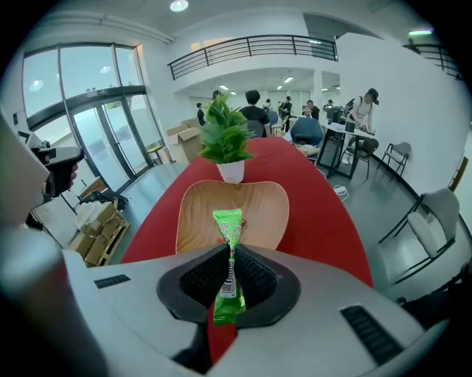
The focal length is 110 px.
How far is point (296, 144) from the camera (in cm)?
124.3
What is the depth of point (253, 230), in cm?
25.4
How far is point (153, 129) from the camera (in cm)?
297.4
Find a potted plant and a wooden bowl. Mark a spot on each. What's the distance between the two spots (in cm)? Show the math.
Potted plant: pixel (225, 137), depth ≈ 28.8 cm
Wooden bowl: pixel (198, 214), depth ≈ 28.2 cm
Offset in the image plane ≈ 22.0 cm
Depth offset = 28.8 − 28.2 = 0.6 cm
Distance = √(offset in the image plane² + depth offset²) = √(22.0² + 0.6²) = 22.0 cm
